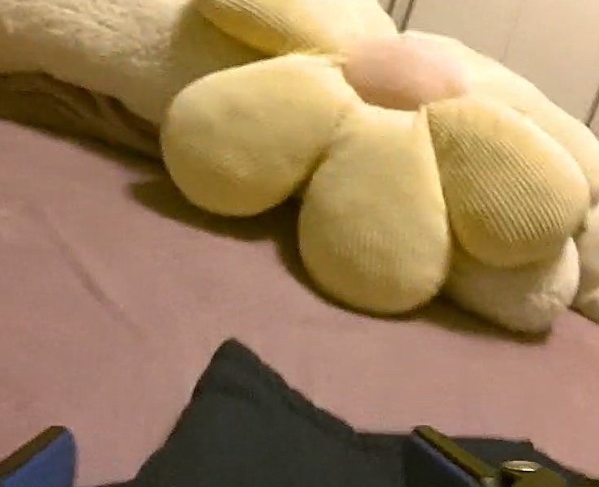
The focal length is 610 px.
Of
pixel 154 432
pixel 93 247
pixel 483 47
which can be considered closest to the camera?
pixel 154 432

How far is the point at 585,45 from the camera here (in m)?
1.858

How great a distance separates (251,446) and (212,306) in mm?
204

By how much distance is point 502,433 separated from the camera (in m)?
0.432

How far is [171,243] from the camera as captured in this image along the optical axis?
54.9cm

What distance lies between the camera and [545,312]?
1.875 ft

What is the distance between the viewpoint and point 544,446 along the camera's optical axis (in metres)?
0.428

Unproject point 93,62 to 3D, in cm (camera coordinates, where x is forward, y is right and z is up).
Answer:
(67.2, -23.9, 21.8)

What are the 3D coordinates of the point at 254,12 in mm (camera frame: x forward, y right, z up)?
(607, -42, 243)

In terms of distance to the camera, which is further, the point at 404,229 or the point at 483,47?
the point at 483,47

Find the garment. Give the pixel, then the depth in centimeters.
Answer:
[260, 464], 27.5 centimeters

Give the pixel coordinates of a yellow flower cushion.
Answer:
(387, 172)

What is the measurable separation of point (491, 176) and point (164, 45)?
14.90 inches

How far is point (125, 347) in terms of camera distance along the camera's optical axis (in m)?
0.393

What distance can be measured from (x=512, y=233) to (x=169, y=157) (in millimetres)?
337

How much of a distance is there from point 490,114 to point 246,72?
245 millimetres

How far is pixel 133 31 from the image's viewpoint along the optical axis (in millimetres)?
657

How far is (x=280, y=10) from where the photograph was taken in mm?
610

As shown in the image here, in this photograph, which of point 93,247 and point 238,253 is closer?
point 93,247
